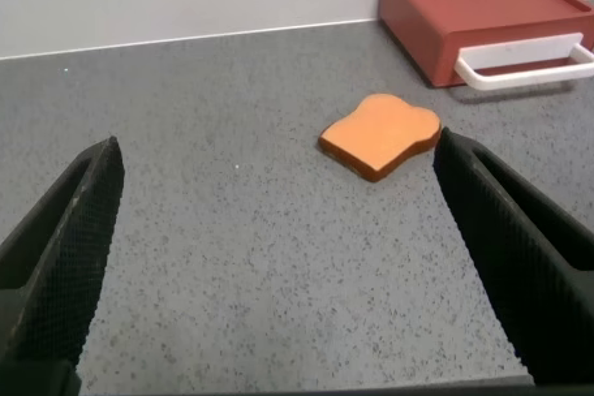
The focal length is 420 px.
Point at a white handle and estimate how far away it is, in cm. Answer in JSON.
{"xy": [558, 47], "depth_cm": 50.1}
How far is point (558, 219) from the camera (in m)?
0.083
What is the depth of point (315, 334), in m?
0.319
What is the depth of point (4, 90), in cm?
62.6
